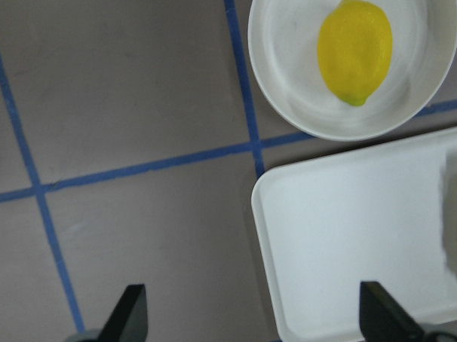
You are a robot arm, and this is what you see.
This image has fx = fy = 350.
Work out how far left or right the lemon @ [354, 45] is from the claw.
9.7 centimetres to the right
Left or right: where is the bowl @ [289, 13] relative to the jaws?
right
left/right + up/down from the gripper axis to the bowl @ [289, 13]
5.0 centimetres to the right, 18.3 centimetres up
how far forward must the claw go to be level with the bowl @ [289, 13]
20.1 centimetres
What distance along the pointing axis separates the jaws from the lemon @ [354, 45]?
15.3 centimetres
